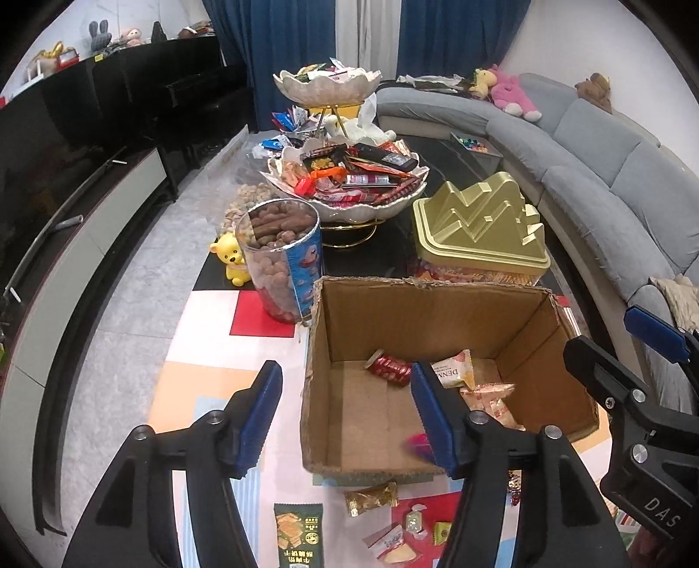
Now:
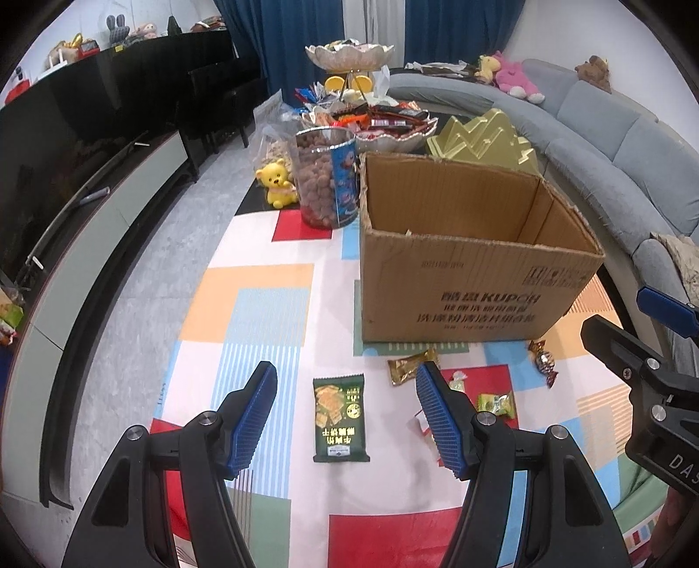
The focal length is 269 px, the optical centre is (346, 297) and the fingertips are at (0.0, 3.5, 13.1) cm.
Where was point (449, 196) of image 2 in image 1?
[431, 319]
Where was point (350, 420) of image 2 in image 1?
[309, 545]
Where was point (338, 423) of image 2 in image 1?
[298, 546]
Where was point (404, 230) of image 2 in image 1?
[371, 354]
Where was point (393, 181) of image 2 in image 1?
[360, 307]
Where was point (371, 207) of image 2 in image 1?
[334, 330]
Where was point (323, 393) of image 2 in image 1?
[284, 521]
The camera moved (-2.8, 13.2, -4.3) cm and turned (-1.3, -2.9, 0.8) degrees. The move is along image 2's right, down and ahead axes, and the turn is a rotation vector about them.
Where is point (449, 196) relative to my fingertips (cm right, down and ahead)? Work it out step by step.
Match in image 1: (431, 319)
Lens distortion: too large to triangulate
Depth: about 28.5 cm
Right of the camera: about 12.1 cm
Down from the camera: about -11.8 cm
From the fingertips = (right, down, depth) - fingertips = (12.1, -11.8, 28.5) - (0.0, 3.5, 13.1) = (12.1, -15.3, 15.4) cm
Between the fingers? no
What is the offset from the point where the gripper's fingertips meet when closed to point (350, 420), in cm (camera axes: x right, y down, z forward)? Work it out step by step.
Match in image 1: (309, 545)
Lens distortion: too large to triangulate
Depth: about 23.3 cm
Right of the camera: about 0.4 cm
Down from the camera: about 11.5 cm
From the fingertips = (right, down, depth) - fingertips = (0.4, 11.5, 23.3) - (0.0, 3.5, 13.1) = (0.4, 8.0, 10.2) cm
Between the fingers? no
